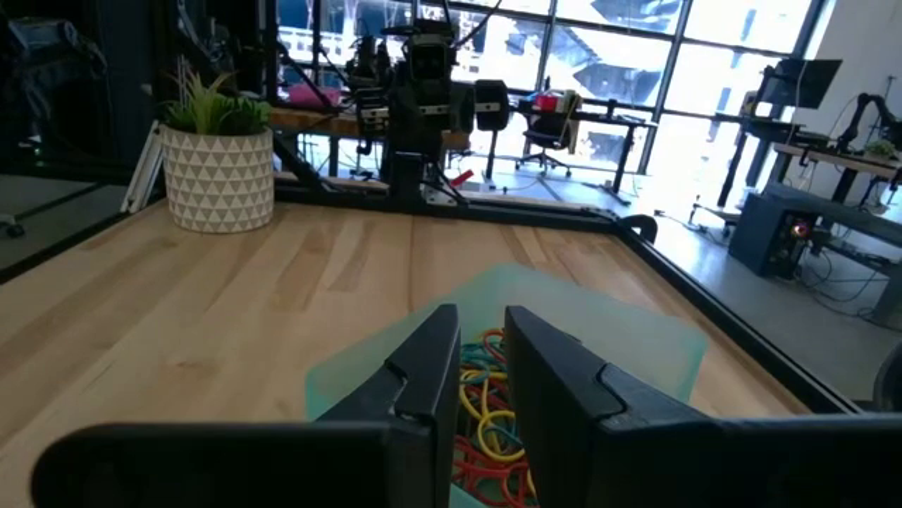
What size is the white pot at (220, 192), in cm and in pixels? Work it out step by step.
True span: about 11.8 cm
Opposite edges: (217, 136), (217, 232)
Span in the image = 232 - 136 = 96 px
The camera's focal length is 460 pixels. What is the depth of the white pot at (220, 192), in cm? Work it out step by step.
Depth = focal length * true span / span in the image = 460 * 11.8 / 96 = 56.5 cm
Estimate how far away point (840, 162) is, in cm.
291.7
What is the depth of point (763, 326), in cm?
234.9
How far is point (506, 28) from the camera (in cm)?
432.4
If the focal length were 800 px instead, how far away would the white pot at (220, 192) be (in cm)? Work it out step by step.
Depth = focal length * true span / span in the image = 800 * 11.8 / 96 = 98.3 cm
